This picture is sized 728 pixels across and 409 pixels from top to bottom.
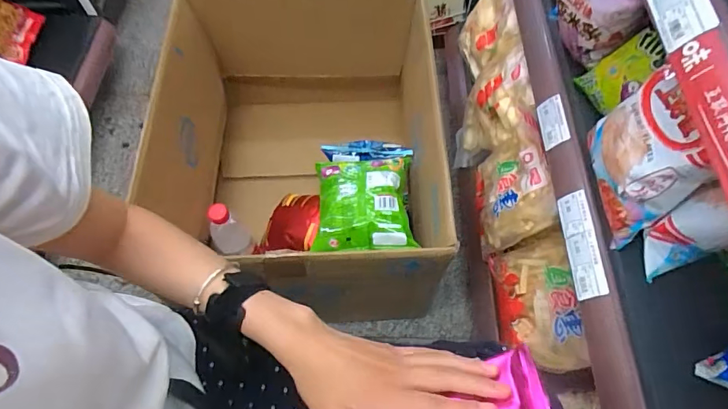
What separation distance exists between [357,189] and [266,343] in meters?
0.369

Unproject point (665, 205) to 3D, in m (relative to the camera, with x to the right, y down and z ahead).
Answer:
(0.302, 0.001, 0.456)

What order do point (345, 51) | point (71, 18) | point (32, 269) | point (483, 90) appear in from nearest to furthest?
point (32, 269)
point (483, 90)
point (345, 51)
point (71, 18)

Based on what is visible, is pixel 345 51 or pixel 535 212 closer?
pixel 535 212

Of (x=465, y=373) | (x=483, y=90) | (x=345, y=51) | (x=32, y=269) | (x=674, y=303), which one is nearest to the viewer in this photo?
(x=32, y=269)

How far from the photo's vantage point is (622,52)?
21.12 inches

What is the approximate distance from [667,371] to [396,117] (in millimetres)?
774

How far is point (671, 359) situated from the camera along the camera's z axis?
526mm

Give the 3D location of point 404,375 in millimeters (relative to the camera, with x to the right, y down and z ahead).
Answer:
(30, 129, 344)

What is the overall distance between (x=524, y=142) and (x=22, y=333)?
64.2 cm

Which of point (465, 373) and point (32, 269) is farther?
point (465, 373)

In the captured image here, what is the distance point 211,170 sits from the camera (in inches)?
40.73

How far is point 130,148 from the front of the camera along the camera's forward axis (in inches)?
43.87

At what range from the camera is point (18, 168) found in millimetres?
243

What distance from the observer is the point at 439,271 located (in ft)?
2.046

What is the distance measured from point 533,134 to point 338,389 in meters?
0.490

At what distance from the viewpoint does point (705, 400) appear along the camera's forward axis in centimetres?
50.3

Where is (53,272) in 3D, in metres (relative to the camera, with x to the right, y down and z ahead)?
(-0.172, 0.038, 0.252)

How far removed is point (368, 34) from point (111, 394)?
2.673ft

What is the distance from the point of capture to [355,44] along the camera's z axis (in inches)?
37.50

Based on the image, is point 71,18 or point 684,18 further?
point 71,18

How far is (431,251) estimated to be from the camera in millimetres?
588

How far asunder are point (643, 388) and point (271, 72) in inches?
35.57
